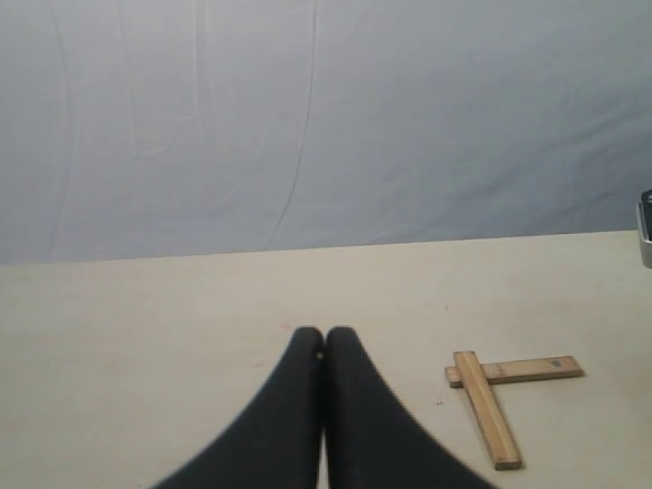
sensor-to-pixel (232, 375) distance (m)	0.480
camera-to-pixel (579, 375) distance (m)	0.459
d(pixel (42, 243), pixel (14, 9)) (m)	0.332
